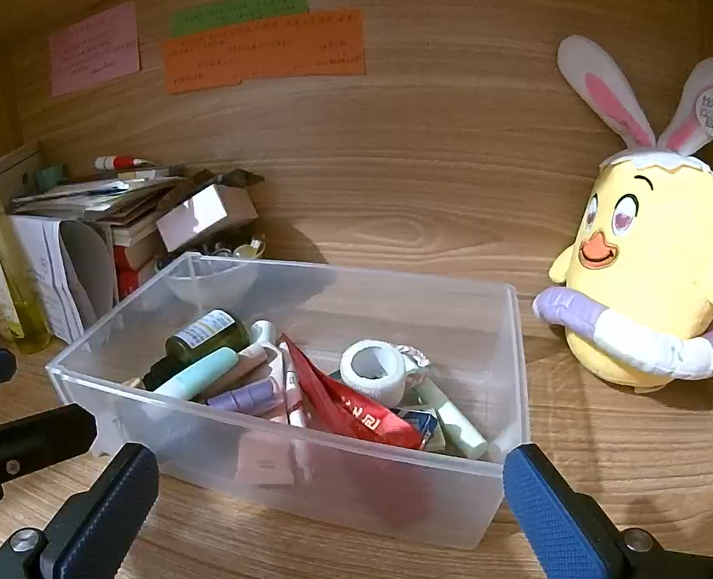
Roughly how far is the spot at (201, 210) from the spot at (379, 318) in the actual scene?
18.7 cm
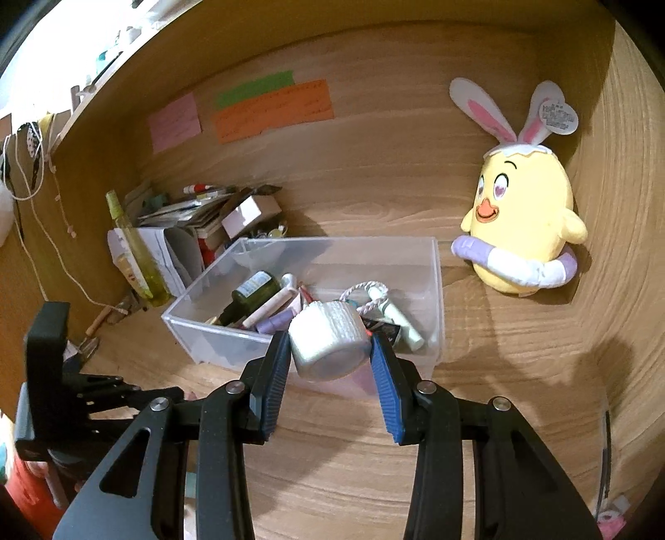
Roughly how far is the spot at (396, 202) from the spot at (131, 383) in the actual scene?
46.6 cm
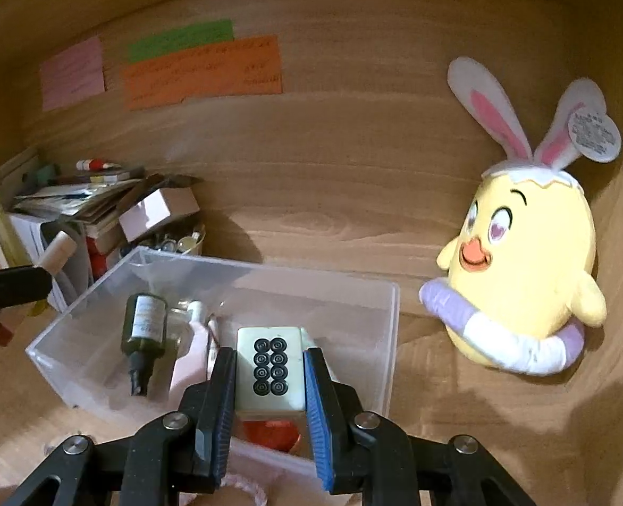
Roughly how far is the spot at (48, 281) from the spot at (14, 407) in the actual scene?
20.9 cm
